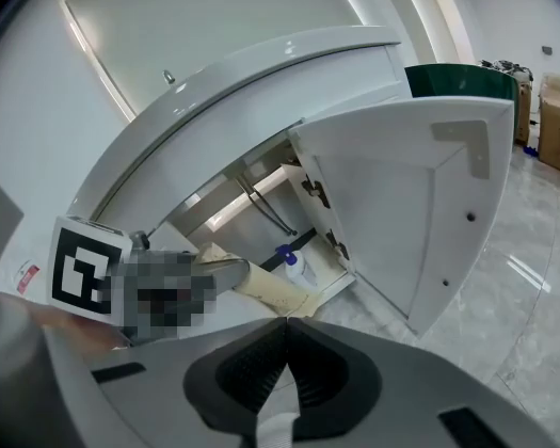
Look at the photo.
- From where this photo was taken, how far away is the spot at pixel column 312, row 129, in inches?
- 8.0 in
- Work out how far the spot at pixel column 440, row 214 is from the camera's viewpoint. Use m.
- 0.103 m
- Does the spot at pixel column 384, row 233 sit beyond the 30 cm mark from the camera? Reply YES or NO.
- NO
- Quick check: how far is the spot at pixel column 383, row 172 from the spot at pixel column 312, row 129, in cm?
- 11.5 cm
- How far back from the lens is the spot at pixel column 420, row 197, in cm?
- 11.5 cm
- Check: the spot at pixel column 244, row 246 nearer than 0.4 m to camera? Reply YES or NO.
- NO
